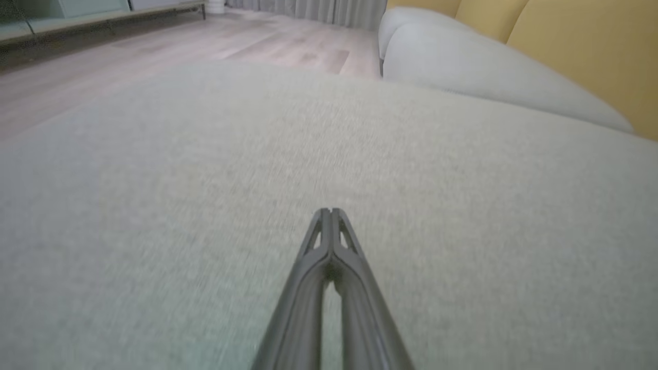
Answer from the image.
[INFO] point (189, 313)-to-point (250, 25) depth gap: 224.8 cm.
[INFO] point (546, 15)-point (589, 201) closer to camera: Point (589, 201).
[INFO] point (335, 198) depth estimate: 17.6 cm.
